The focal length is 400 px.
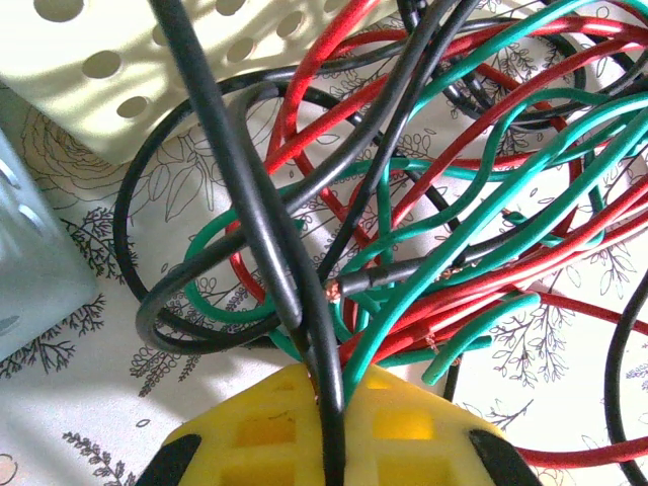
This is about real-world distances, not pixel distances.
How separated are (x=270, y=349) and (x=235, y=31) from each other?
3.09 inches

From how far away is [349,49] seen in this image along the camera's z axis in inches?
4.91

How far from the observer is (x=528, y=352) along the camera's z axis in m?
0.11

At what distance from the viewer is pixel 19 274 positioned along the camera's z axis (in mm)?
73

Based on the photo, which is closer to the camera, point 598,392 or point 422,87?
point 422,87

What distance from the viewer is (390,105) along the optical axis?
0.07m

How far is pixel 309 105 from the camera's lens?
4.75 inches

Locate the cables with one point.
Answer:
[425,253]

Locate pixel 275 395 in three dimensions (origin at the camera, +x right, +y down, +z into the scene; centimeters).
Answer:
(-1.0, 2.9, 7.6)

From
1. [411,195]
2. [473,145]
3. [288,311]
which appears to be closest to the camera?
[288,311]

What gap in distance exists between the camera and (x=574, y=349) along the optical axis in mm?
110

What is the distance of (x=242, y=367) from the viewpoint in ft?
0.34

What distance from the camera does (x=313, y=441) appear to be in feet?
0.20

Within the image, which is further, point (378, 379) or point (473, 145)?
point (473, 145)

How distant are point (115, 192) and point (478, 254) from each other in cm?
9.7

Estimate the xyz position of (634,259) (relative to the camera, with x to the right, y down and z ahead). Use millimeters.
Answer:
(93, 5, 118)

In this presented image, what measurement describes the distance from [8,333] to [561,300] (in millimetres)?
138

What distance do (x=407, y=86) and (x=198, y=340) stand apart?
7.1 cm
